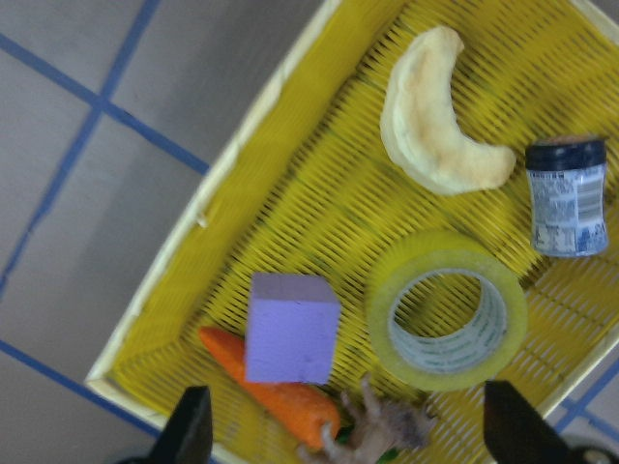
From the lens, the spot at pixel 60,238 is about 365 millimetres away.
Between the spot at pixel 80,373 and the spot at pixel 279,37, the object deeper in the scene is the spot at pixel 80,373.
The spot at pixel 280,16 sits 318 millimetres from the camera.
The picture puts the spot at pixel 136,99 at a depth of 335 millimetres.
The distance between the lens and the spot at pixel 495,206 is 344 millimetres.
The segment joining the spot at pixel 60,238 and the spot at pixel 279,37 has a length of 236 millimetres.
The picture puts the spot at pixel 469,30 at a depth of 309 millimetres.
